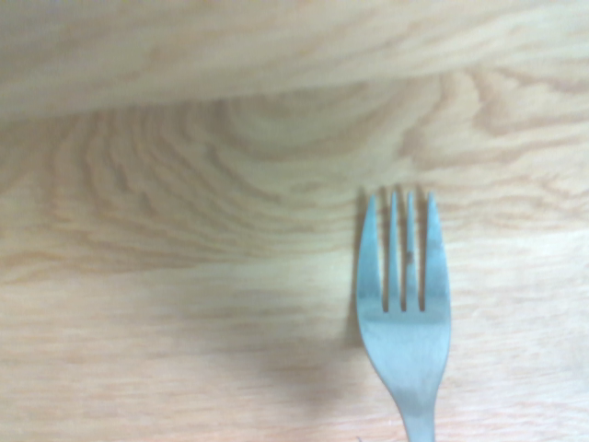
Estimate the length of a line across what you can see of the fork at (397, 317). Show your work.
Real span ≈ 2.6 cm
Edge pixels: (359, 320), (450, 315)
Span in pixels = √((450 - 359)² + (320 - 315)²) = 91 px
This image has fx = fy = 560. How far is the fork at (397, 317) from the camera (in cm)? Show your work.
Depth = focal length × real span / span in pixels = 560 × 2.6 / 91 = 16.0 cm
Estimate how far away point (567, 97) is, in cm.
16.9
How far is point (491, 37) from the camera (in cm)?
16.9
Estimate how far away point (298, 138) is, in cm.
17.0
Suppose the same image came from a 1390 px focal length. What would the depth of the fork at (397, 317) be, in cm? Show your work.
Depth = focal length × real span / span in pixels = 1390 × 2.6 / 91 = 39.7 cm
